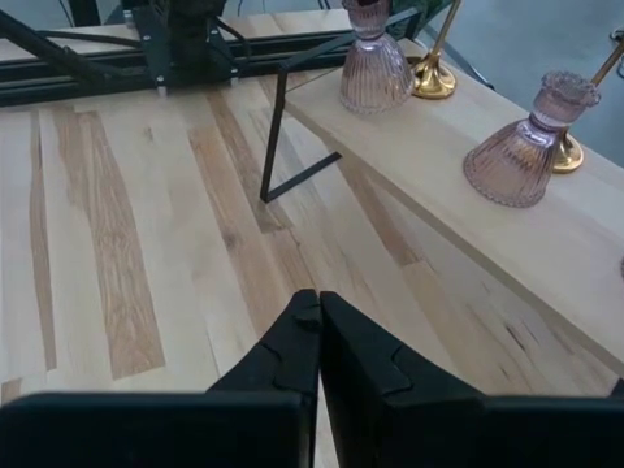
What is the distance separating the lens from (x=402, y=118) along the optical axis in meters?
0.403

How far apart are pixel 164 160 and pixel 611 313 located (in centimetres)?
47.5

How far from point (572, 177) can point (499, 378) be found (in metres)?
0.201

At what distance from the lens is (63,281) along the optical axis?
407mm

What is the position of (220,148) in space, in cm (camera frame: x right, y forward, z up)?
(-12.2, 55.4, 11.3)

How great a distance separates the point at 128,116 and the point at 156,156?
0.298 feet

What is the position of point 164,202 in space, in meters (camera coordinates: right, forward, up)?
(-0.174, 0.487, 0.038)

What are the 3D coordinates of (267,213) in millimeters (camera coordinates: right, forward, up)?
(-54, 501, 24)

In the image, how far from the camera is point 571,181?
15.34 inches

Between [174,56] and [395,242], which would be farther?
[174,56]

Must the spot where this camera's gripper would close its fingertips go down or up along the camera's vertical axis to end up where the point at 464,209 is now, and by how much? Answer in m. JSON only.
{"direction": "up", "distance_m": 0.038}

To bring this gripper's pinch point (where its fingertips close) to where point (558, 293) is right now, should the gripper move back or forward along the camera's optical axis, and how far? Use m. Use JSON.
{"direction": "forward", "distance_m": 0.203}

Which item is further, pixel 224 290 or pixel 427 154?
pixel 224 290

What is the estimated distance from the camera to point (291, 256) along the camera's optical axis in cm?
47.1

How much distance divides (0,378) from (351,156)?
360 mm

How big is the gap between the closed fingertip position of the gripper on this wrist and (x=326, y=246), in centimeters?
37.8

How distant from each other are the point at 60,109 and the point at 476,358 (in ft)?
1.962

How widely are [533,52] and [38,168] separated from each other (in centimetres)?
301.7

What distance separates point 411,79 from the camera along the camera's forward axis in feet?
1.310

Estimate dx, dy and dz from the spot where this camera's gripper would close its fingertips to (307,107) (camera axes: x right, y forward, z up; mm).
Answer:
(-7, 283, 136)

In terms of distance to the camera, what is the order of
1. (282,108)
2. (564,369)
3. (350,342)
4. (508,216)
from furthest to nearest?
1. (564,369)
2. (282,108)
3. (508,216)
4. (350,342)

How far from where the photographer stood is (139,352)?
37.9 cm

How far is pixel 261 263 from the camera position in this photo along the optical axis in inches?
18.05

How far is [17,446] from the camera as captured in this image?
3.5cm

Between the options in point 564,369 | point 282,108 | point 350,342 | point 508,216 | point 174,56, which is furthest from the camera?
point 174,56

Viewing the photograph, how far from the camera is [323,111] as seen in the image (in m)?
0.392
